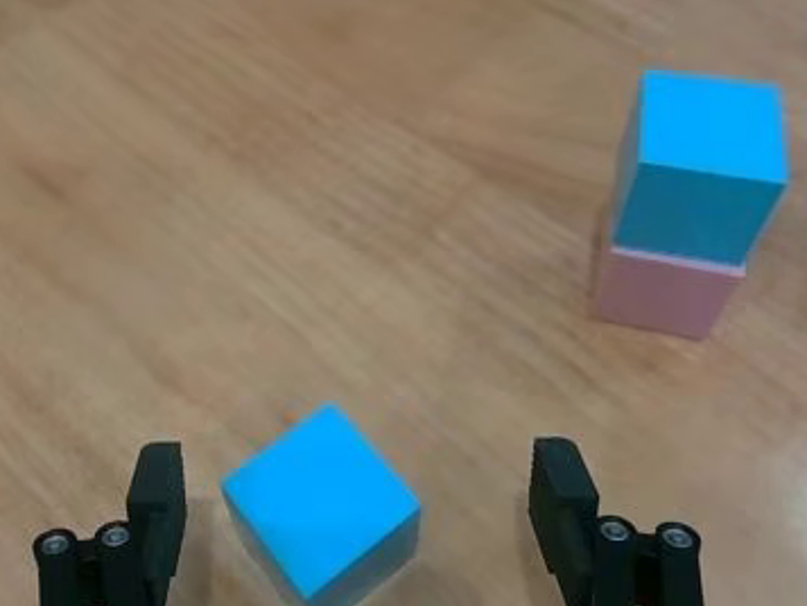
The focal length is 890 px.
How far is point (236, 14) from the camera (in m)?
0.321
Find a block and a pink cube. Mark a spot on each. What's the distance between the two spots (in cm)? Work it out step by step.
Block: at (324, 514), depth ≈ 17.6 cm
Pink cube: at (677, 295), depth ≈ 21.6 cm
Offset across the image ≈ 9.6 cm
Depth offset = 21.6 - 17.6 = 4.0 cm
Total distance = √(offset across the image² + depth offset²) = √(9.6² + 4.0²) = 10.4 cm
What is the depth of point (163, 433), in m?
0.222
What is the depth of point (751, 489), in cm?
20.4
